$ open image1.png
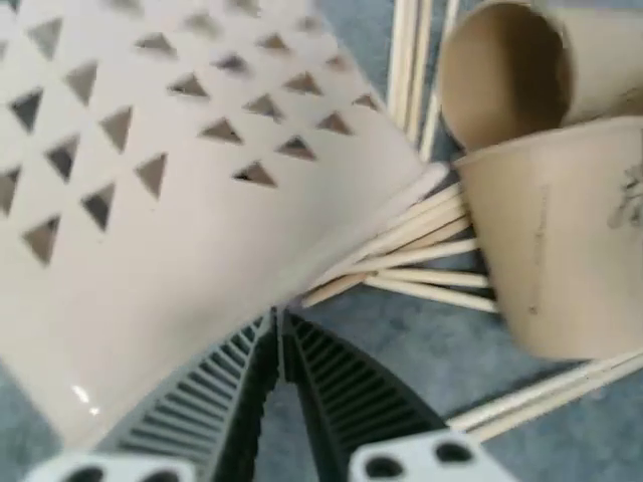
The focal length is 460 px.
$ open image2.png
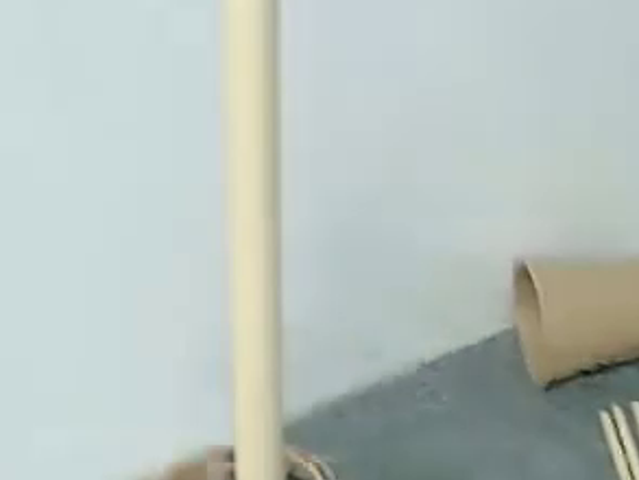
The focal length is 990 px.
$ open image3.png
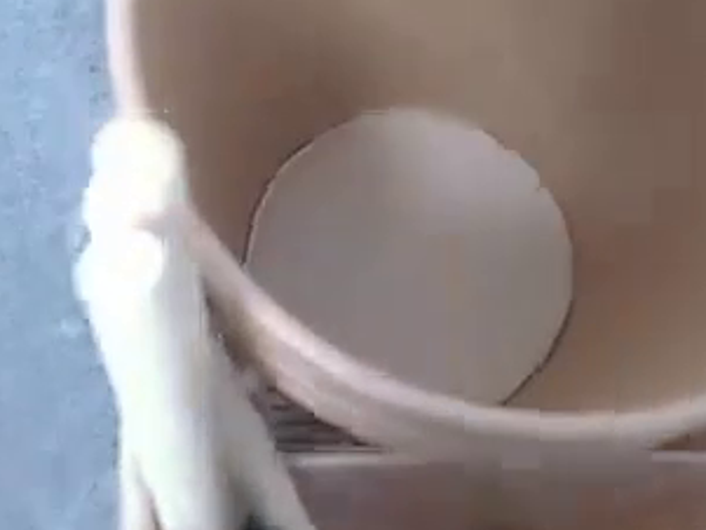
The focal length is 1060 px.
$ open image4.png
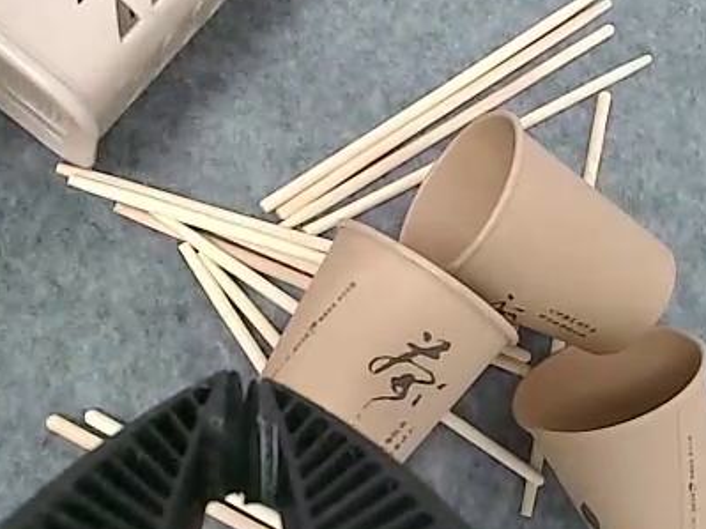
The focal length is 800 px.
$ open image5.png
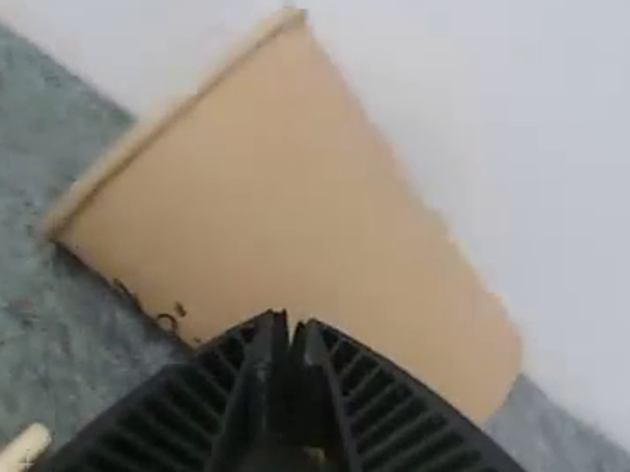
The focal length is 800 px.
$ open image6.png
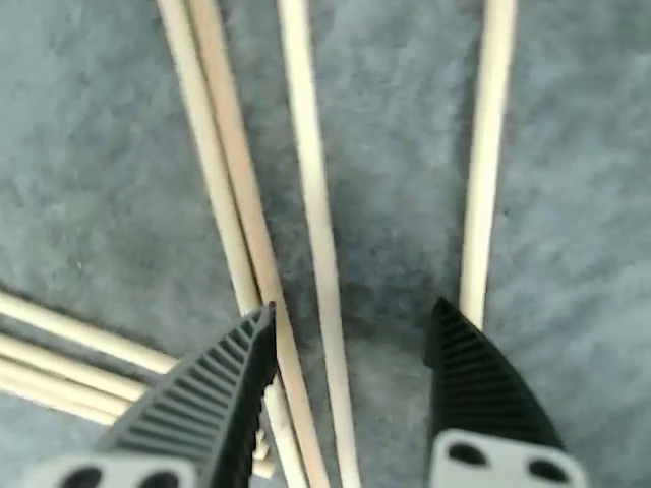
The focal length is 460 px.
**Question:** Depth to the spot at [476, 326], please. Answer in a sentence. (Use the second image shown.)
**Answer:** It's about 0.593 m away.

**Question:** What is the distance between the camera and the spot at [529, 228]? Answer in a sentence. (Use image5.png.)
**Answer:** The camera is 0.247 m from the spot at [529, 228].

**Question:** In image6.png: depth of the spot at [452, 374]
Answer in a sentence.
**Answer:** The depth is 0.096 m.

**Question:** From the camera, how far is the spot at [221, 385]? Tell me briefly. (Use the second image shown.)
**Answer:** 0.571 m.

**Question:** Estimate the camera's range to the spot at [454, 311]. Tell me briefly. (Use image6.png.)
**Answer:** About 0.116 m from the camera.

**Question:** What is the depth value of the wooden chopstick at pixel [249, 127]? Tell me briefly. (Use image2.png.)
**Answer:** Close to 0.115 m.

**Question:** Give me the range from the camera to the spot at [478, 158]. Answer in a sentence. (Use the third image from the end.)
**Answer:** The depth is 0.321 m.

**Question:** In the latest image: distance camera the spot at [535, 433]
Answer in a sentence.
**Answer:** The spot at [535, 433] sits about 0.082 m away.

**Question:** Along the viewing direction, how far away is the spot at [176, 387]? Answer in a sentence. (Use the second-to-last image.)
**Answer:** The camera is 0.107 m from the spot at [176, 387].

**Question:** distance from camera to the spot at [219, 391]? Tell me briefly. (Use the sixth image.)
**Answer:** Close to 0.094 m.

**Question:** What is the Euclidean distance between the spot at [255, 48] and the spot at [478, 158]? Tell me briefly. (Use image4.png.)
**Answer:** ~0.102 m

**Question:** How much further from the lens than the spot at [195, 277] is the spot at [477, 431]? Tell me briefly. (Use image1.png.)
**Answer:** Roughly 0.035 m farther from the camera.

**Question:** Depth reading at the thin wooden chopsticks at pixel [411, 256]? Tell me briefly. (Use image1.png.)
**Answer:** Depth: 0.179 m.

